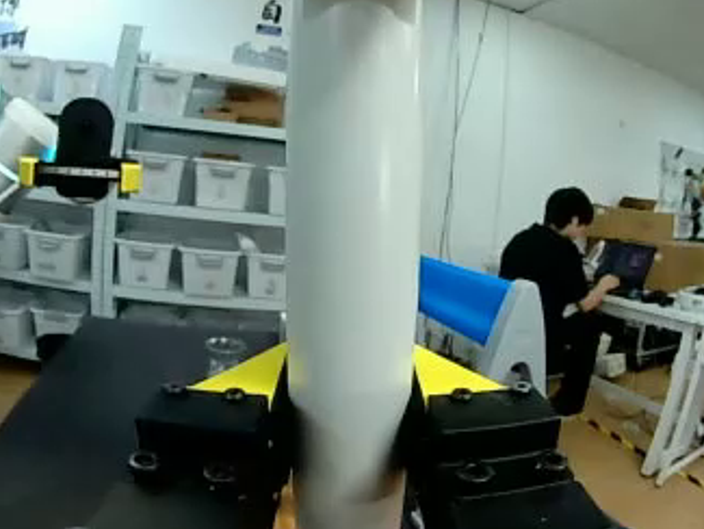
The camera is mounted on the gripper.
For this image, determine the depth of the spot at pixel (245, 265). Measure in feet. A rough figure will do.
7 ft.

What's the distance from my viewpoint to the spot at pixel (655, 373)? Measure in feet. A rough figure will do.
9 ft.

Depth reading at the spot at pixel (7, 386)? Measure in feet. A rough figure will do.
6 ft.

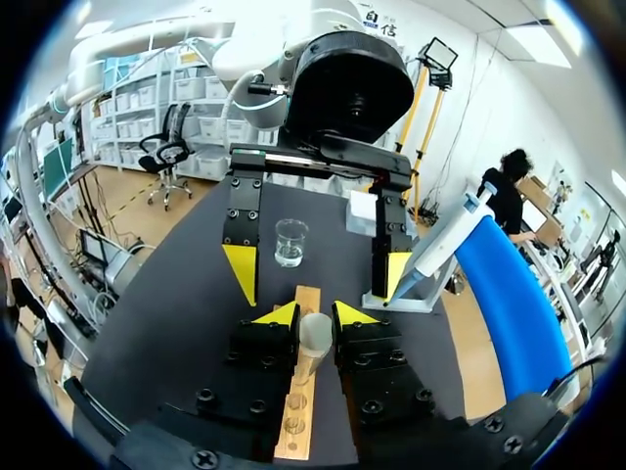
For this image, determine the depth of the spot at pixel (229, 139). Measure in feet. A rough figure will do.
6 ft.

What's the distance from my viewpoint to the spot at pixel (435, 290)? Measure in feet. A rough figure will do.
1 ft.

Depth reading at the spot at pixel (177, 288)? Measure in feet. A rough figure will do.
1 ft.

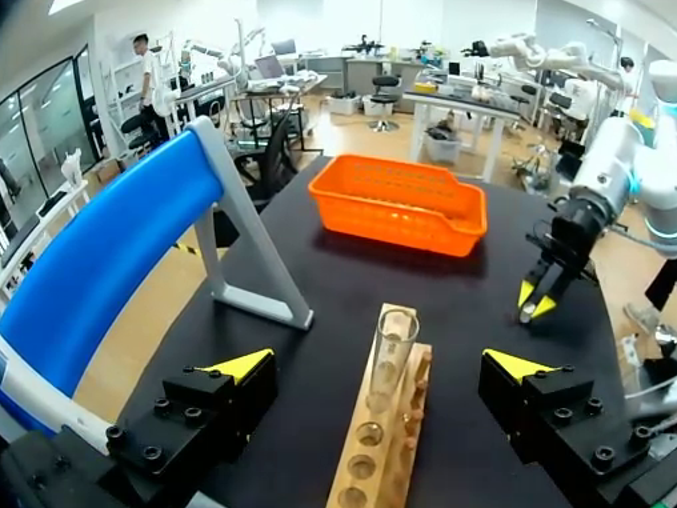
For this image, determine the depth of the spot at pixel (548, 58). Measure in feet. A rough figure will do.
3 ft.

What's the distance from my viewpoint to the spot at pixel (593, 171)? Measure in feet. A rough figure will do.
1 ft.

Depth reading at the spot at pixel (476, 132)? Measure in feet. A rough figure will do.
8 ft.

